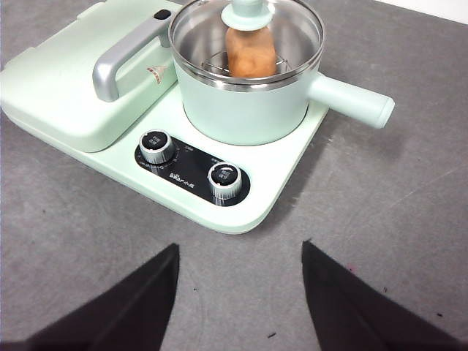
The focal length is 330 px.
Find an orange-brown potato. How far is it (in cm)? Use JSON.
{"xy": [251, 49], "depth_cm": 33.4}
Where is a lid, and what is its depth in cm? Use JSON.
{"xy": [49, 95], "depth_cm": 36.4}
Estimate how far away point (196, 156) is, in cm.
35.8
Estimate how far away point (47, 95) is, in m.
0.364
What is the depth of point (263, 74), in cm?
33.8
